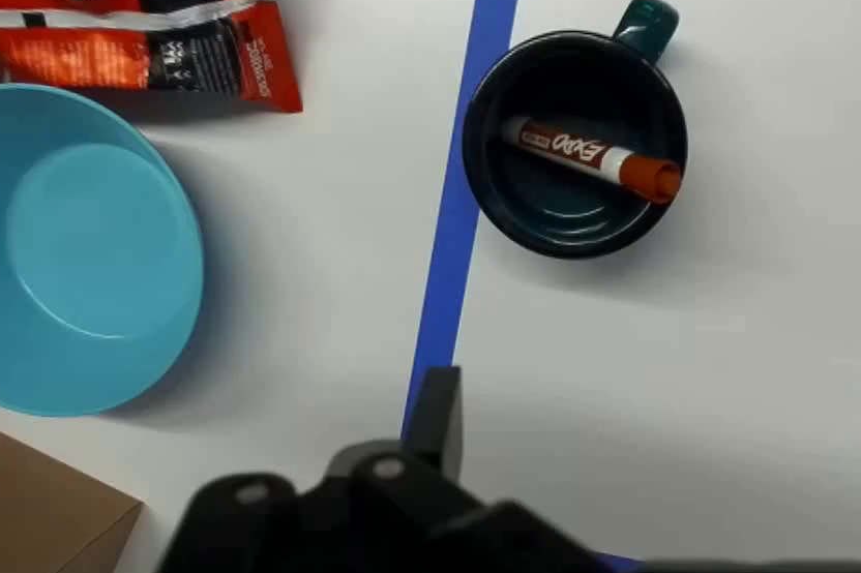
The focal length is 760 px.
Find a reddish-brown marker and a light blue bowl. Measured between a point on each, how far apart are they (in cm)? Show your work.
Reddish-brown marker: at (574, 151), depth ~ 36.7 cm
Light blue bowl: at (48, 245), depth ~ 45.6 cm
Gap in the image plane ~ 31.2 cm
Depth gap = 45.6 - 36.7 = 8.9 cm
Straight-line distance = sqrt(gap in the image plane**2 + depth gap**2) = sqrt(31.2**2 + 8.9**2) = 32.4 cm
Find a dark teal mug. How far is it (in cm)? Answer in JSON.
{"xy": [514, 209], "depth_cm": 36.7}
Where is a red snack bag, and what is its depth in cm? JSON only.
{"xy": [129, 28], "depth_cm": 39.1}
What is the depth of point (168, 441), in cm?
48.5
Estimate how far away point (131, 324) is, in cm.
46.1
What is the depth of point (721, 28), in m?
0.42
